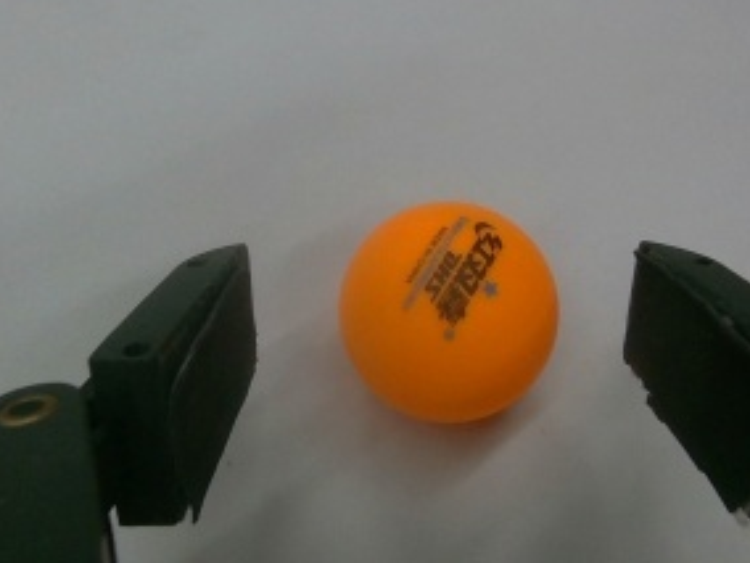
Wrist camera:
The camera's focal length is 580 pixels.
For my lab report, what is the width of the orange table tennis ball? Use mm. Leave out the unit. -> 37
